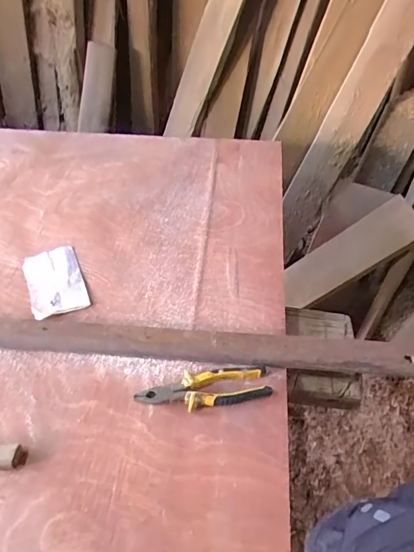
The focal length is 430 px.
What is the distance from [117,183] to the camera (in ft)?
3.244

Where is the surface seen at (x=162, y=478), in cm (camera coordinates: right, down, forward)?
(-6.1, 27.4, 57.8)

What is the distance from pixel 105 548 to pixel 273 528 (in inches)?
8.27

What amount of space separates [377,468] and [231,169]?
0.958 meters

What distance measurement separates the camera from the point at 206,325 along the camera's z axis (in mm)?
729

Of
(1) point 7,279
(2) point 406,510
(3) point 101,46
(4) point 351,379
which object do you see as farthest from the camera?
(3) point 101,46

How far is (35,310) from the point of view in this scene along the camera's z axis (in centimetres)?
74.6

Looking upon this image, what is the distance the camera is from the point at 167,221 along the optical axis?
91.2 centimetres

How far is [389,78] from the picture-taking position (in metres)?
1.066

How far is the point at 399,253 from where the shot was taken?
1.222 meters

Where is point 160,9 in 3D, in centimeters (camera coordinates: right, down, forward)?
(-19.2, -110.2, 176.5)

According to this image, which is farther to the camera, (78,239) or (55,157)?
(55,157)

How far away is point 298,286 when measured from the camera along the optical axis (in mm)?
1357

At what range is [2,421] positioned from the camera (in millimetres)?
632

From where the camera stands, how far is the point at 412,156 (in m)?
1.232

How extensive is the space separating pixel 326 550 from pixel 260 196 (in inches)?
27.18

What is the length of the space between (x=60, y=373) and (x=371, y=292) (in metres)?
1.010

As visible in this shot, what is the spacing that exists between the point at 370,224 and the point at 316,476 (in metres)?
0.757

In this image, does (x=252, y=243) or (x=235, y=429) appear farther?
(x=252, y=243)

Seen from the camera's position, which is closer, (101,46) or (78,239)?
(78,239)

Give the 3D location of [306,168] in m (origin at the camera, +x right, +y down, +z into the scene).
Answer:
(0.301, -0.326, 1.288)

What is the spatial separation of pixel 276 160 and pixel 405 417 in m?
0.864

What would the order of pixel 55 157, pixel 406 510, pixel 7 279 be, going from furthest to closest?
pixel 55 157
pixel 7 279
pixel 406 510
